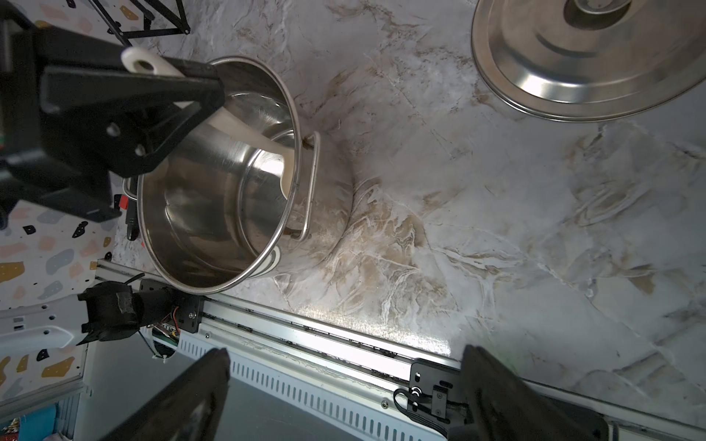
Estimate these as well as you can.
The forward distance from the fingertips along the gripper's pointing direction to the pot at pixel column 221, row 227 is 31 cm.
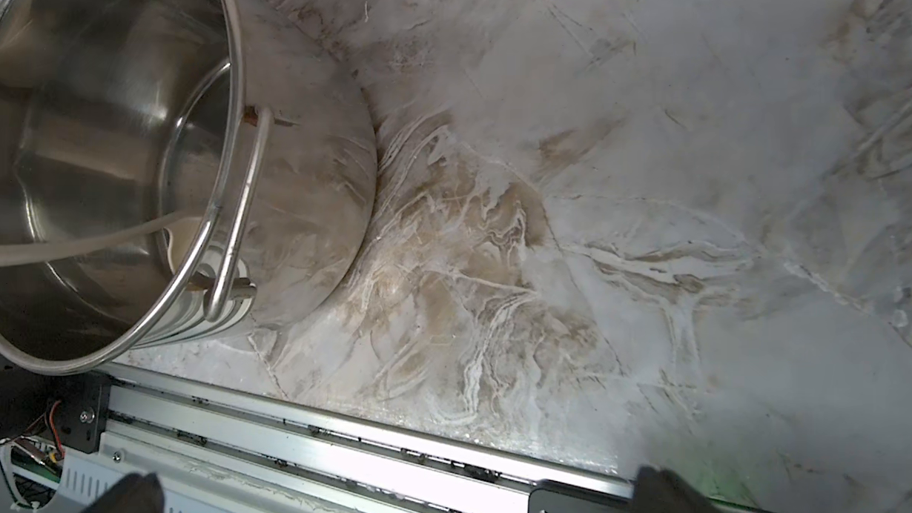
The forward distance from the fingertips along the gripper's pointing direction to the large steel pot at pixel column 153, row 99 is 38 cm.
